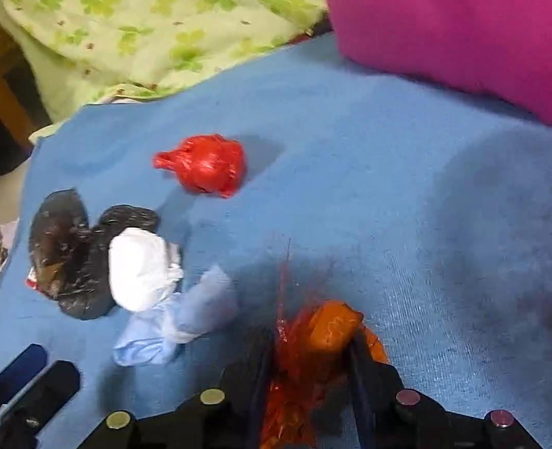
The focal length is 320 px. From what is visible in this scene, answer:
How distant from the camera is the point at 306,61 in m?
0.457

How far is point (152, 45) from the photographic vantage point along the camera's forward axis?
2.170ft

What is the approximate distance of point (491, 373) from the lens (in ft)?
0.370

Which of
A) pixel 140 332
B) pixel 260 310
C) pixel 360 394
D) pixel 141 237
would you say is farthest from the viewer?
pixel 141 237

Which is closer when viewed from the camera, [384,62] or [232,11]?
[384,62]

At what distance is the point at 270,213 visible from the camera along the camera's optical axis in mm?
231

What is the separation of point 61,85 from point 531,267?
1177mm

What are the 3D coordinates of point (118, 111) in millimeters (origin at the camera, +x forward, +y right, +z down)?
(569, -326, -237)

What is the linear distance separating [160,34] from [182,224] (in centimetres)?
67.1

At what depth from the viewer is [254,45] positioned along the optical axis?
659 mm

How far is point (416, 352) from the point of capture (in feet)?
0.445

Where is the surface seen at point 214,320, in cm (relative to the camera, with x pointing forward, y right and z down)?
(16.5, -3.4, 5.1)

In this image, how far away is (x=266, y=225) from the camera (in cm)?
22.5

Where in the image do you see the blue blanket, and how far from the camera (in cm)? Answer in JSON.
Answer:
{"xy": [429, 209], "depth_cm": 19.0}

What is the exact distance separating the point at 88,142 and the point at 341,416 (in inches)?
24.20

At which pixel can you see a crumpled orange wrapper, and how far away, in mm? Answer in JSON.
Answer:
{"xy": [318, 354], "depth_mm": 103}

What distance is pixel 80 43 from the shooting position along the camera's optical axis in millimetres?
633

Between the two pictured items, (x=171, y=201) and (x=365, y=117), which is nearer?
(x=365, y=117)

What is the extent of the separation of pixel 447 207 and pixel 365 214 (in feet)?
0.183
